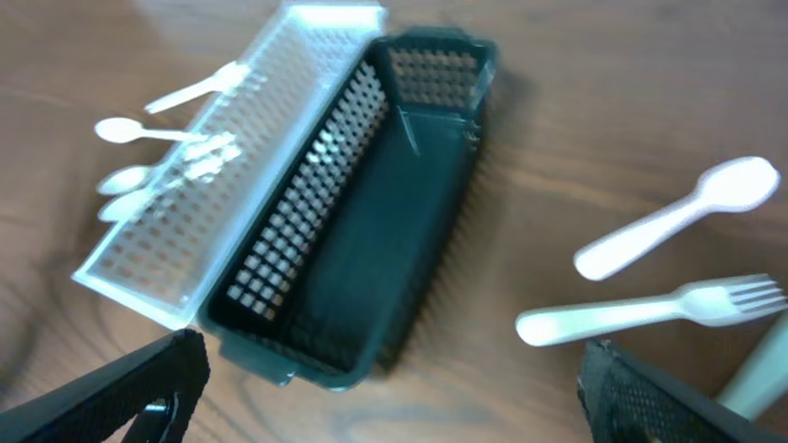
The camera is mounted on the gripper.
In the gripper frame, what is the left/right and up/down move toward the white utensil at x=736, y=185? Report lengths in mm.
right: 262 millimeters, down: 30 millimeters
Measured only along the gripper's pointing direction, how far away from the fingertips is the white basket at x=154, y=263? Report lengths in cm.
23.3 centimeters
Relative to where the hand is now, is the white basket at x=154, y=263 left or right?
left
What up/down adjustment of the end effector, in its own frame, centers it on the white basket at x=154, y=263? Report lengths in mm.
down: 112 millimeters
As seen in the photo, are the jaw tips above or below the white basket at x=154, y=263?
below
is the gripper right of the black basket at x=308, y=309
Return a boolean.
true
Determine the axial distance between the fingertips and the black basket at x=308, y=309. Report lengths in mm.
201 millimeters
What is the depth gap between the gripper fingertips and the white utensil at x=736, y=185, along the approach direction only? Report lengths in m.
0.214 meters
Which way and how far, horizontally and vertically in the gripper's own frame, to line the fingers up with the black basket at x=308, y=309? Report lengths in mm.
left: 70 millimeters, down: 137 millimeters
